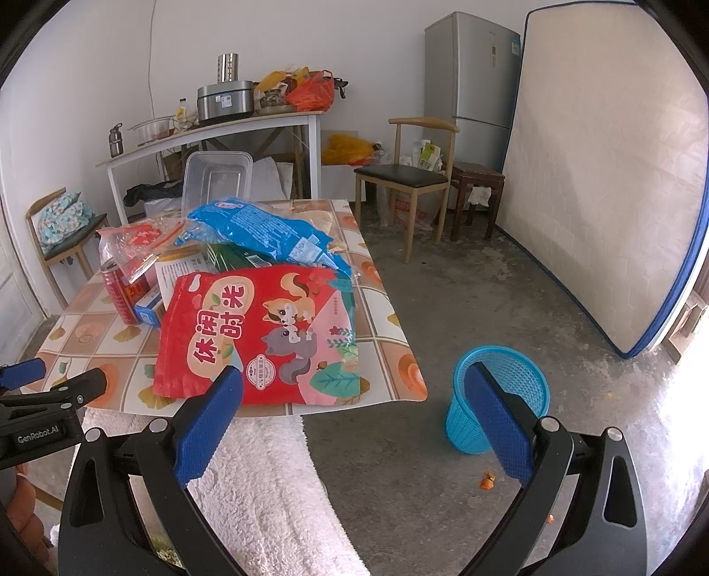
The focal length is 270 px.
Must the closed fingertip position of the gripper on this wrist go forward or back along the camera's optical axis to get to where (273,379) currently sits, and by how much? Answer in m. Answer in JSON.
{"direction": "forward", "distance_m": 0.093}

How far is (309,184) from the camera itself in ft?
6.055

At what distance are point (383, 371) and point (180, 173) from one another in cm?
210.3

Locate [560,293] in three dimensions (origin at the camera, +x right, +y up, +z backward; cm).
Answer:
(113.4, 0.2, -116.9)

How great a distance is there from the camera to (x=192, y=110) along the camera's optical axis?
3.979ft

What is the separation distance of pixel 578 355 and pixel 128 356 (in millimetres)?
1373

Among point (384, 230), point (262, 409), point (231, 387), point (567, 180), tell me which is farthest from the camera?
point (384, 230)

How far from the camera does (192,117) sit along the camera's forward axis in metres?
1.234

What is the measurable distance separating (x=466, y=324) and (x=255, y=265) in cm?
92.8

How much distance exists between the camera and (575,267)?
1.094 metres

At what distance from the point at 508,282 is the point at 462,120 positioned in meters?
1.225

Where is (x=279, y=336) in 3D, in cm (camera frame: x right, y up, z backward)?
(-6.5, -3.8, -23.8)

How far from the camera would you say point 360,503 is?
1.699ft

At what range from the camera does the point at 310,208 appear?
64.3 centimetres

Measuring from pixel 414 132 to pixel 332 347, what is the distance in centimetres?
248.2

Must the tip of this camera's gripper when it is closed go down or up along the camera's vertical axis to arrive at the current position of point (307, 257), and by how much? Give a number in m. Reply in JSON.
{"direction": "up", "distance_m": 0.078}

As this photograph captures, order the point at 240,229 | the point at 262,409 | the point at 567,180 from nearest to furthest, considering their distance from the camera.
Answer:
the point at 262,409 → the point at 240,229 → the point at 567,180

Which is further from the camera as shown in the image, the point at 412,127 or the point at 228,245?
the point at 412,127

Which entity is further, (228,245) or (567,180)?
(567,180)

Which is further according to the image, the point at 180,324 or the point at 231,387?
the point at 180,324

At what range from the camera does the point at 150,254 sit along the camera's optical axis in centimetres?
26.7

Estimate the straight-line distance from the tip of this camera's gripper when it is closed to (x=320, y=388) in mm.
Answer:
109

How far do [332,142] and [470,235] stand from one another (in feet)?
4.476

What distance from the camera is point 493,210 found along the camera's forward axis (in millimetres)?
1481

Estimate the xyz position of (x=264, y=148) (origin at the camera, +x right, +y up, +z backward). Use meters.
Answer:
(-0.650, 1.093, -1.774)

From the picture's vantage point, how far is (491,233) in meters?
1.581

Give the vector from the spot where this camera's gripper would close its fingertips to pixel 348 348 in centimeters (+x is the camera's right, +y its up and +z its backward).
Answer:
(-0.4, -1.2, -11.3)
